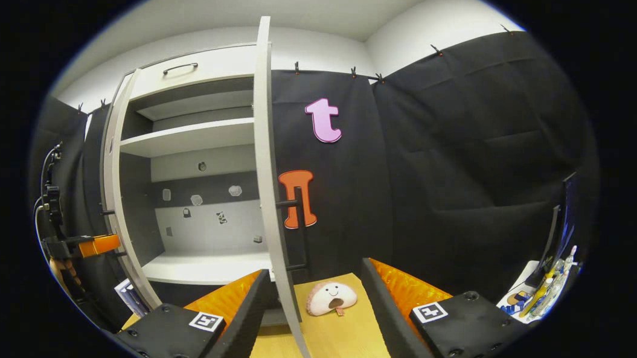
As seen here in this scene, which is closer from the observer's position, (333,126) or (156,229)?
(156,229)

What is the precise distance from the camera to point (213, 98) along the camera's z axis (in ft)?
1.830

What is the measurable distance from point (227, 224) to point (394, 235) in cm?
106.7

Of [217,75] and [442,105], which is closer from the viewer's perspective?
[217,75]

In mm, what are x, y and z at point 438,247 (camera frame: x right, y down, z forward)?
(723, 449, 925)

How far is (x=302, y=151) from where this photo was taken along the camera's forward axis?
1032mm

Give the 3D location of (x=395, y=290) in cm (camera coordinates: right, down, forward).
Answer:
(4.8, 7.5, 9.1)

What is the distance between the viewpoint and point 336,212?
3.557ft

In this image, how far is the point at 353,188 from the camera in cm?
113.0

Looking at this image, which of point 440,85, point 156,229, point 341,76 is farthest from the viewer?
point 341,76

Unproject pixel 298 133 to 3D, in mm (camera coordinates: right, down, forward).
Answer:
(-107, -282, 1029)

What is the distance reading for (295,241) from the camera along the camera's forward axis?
1.003m

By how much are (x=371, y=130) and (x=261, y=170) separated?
1.143 meters

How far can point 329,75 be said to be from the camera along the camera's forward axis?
1128 millimetres

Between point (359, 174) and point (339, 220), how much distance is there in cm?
33.3

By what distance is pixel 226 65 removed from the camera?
1.376 ft

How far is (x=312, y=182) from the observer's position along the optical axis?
1.044 m

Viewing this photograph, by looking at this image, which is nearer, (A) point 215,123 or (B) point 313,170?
(A) point 215,123

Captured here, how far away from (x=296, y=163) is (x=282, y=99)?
43.3 cm

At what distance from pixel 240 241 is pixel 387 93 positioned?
4.542 feet

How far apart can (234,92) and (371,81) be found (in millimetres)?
1165

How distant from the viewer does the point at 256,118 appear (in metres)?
0.205

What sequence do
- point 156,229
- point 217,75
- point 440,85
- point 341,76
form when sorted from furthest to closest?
point 341,76 → point 440,85 → point 156,229 → point 217,75
